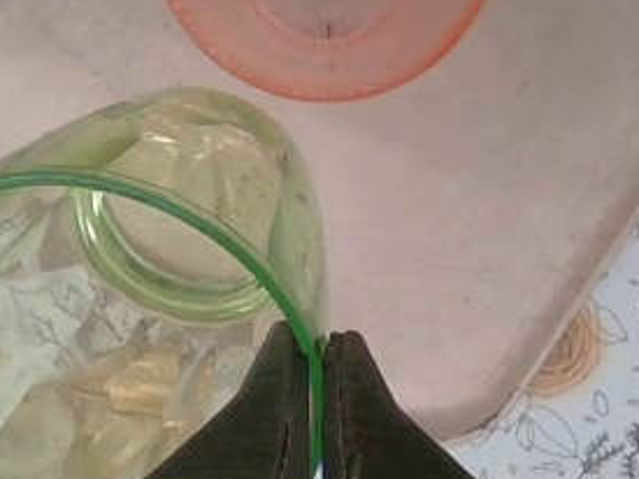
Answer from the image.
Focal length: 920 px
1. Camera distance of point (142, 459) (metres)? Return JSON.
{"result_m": 0.165}
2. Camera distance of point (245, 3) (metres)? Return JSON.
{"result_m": 0.290}
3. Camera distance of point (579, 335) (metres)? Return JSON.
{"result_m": 0.317}
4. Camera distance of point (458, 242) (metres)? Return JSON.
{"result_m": 0.308}
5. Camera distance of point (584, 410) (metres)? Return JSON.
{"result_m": 0.323}
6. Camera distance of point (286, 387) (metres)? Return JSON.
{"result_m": 0.114}
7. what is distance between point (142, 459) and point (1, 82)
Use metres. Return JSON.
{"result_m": 0.177}
